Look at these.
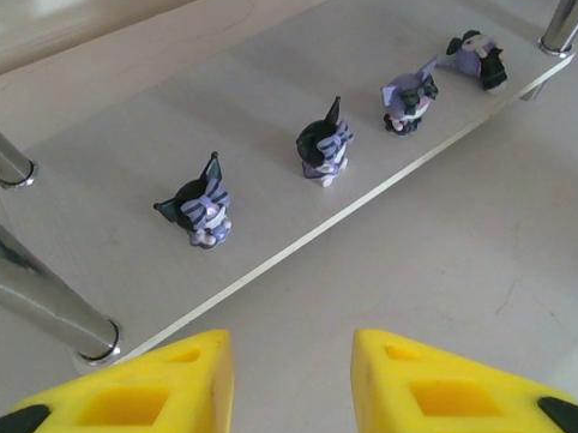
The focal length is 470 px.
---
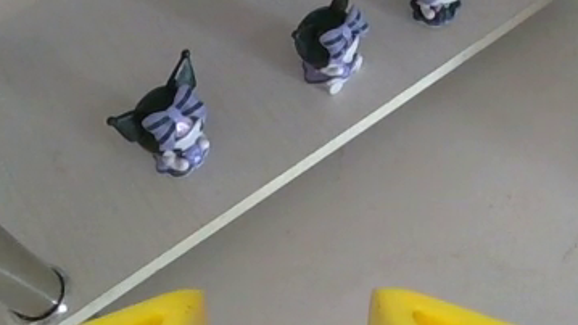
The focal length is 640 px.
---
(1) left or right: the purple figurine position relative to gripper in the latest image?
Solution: Left
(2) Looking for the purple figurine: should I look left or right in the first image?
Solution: Left
